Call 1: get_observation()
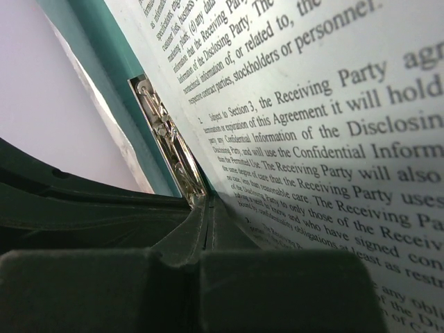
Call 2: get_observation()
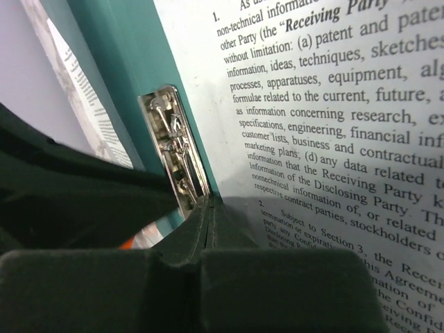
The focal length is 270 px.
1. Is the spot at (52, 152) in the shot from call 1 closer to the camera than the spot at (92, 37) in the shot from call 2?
no
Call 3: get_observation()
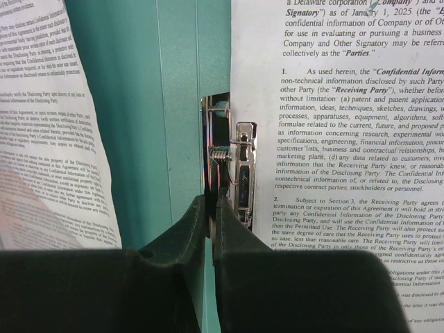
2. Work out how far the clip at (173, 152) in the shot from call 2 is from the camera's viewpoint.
14.6 centimetres
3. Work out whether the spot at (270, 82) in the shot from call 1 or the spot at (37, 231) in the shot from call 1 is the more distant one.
the spot at (37, 231) in the shot from call 1
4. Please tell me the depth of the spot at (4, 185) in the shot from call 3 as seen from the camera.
26.5 centimetres
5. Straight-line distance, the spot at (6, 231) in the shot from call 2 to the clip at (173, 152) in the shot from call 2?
9.4 centimetres
